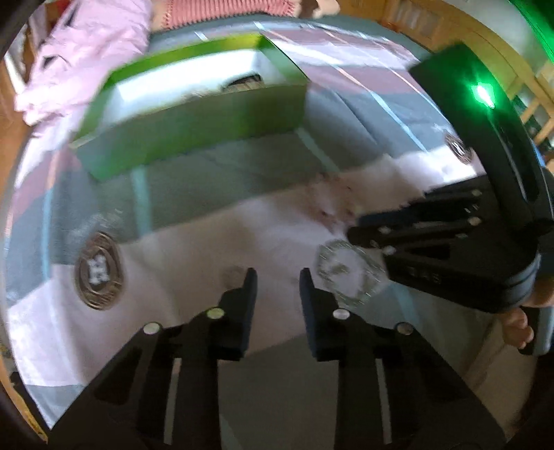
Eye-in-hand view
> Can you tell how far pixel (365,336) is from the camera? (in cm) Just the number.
6.5
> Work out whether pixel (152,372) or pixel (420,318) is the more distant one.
pixel (420,318)
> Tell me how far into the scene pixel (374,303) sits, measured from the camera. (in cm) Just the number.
17.4
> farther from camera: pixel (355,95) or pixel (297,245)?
pixel (355,95)
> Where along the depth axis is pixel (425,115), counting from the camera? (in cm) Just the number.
32.5
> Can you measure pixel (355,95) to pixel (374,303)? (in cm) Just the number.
33.3
